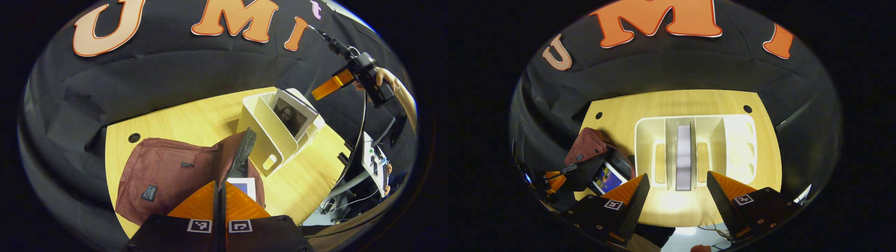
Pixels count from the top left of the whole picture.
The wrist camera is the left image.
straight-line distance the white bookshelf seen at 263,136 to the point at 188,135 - 0.30 m
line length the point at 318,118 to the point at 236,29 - 0.55 m
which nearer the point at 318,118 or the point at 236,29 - the point at 236,29
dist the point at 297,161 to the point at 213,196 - 0.52 m
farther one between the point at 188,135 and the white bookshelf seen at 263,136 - the point at 188,135
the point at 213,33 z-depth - 0.38 m
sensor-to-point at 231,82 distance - 0.69 m
